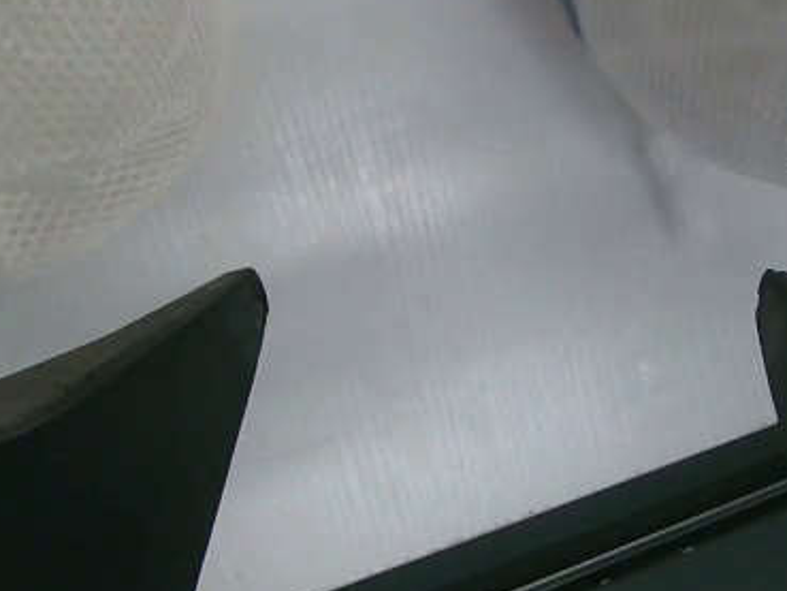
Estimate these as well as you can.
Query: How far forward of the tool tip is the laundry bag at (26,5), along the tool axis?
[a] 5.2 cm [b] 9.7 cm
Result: b
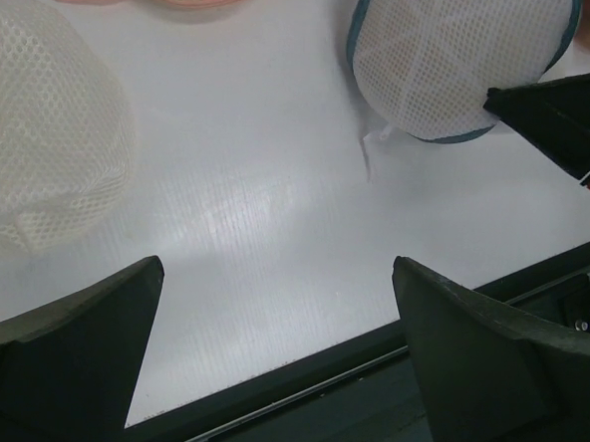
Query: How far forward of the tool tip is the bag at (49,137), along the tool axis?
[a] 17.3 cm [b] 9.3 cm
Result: b
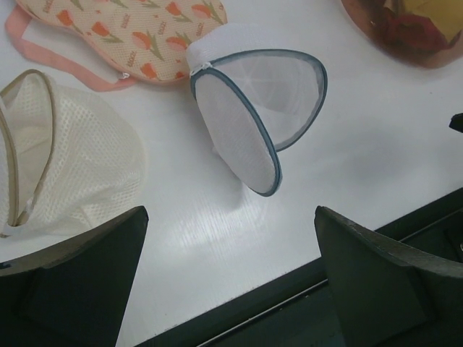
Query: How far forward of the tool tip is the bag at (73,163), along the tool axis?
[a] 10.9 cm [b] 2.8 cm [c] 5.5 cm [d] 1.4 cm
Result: a
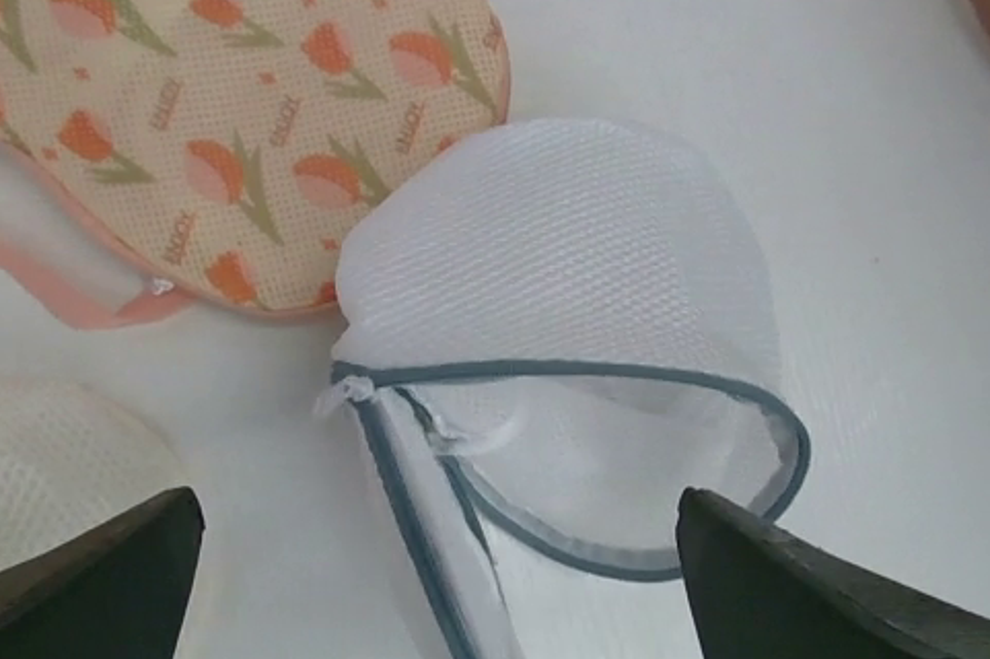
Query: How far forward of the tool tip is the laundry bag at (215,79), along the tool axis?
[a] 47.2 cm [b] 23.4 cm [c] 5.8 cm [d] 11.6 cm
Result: b
